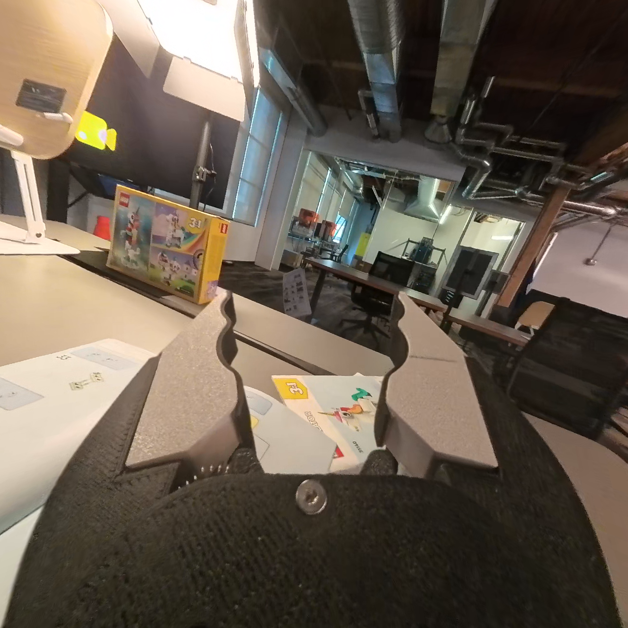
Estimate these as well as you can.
### I need to know if the surface at (176, 305) is closer than 24 cm to the camera. Reply YES or NO.
NO

### How far is the surface at (85, 479) from where the picture was taken? Roughly is fine. Answer in a sentence.
The camera sees the surface at (85, 479) at a depth of 6 cm.

### In the actual world, the surface at (86, 426) is how far from the surface at (420, 124)? Roughly is fine. Answer in a sentence.
The surface at (86, 426) and the surface at (420, 124) sit about 548 cm from each other.

### Depth reading at the surface at (269, 21)? Roughly is fine. Tell me briefly.
The surface at (269, 21) is at a depth of 285 cm.

### Camera-to-surface at (4, 489) range? Roughly is fine. Tell me briefly.
The depth of the surface at (4, 489) is 12 cm.

### Pick the farther one: the surface at (420, 124) or the surface at (349, 51). Answer in a sentence.
Of the surface at (420, 124) and the surface at (349, 51), the more remote from the camera is the surface at (420, 124).

### Where along the depth axis is the surface at (86, 426), counting from the camera? Roughly is fine. Answer in a sentence.
The distance between the lens and the surface at (86, 426) is 16 cm.

